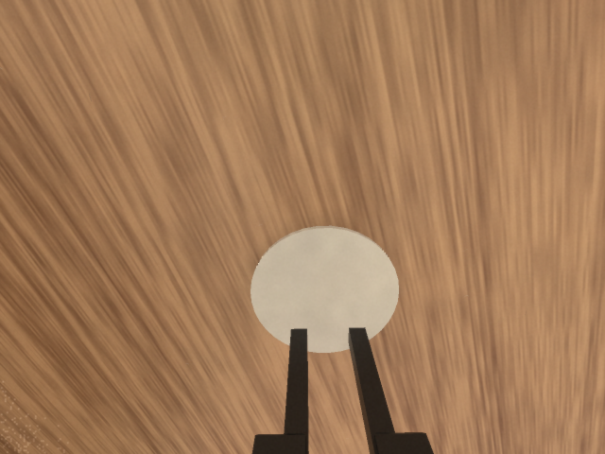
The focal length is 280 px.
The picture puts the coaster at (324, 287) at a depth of 189mm.
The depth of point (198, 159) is 163mm.
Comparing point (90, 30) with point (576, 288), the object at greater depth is point (576, 288).
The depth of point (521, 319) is 200mm.
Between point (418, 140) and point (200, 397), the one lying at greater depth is point (200, 397).
